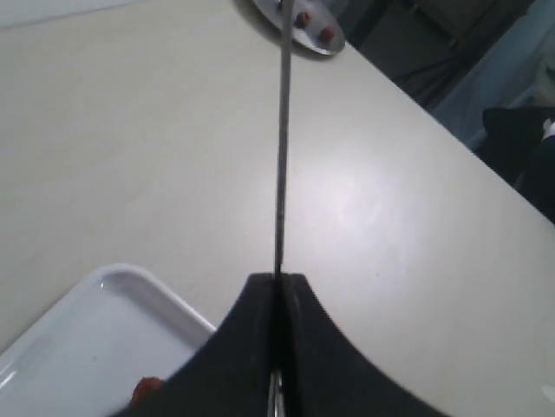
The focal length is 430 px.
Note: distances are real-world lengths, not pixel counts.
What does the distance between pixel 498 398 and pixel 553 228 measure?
1.483 feet

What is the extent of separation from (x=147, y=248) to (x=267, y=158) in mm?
191

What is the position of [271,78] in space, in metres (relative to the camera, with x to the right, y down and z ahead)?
(-0.005, -0.154, 0.597)

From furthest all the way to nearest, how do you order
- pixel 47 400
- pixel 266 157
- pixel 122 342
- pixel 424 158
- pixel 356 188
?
pixel 424 158 → pixel 356 188 → pixel 266 157 → pixel 122 342 → pixel 47 400

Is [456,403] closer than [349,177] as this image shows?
Yes

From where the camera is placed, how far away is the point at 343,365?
7.3 cm

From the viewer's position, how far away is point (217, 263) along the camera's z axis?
0.368m

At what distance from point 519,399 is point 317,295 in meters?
0.258

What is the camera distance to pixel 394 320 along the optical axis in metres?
0.435

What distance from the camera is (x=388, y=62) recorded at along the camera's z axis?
2.945m

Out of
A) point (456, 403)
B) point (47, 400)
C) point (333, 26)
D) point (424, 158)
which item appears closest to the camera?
point (47, 400)

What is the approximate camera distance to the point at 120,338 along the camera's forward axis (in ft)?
0.952

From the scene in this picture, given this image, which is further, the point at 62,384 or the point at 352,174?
the point at 352,174

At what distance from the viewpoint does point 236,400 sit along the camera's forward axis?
0.200ft

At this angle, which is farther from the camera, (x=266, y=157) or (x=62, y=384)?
(x=266, y=157)

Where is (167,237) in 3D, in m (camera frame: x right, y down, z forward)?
(-0.090, 0.041, 0.358)

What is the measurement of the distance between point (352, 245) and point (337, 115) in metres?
0.232

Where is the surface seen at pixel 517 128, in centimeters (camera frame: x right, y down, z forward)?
(82.8, -20.8, 147.5)

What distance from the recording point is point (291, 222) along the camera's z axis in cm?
44.5

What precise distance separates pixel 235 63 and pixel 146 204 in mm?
279

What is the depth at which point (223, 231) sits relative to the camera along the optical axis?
39.2 cm

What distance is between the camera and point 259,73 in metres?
0.591

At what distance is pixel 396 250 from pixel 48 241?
0.366 metres
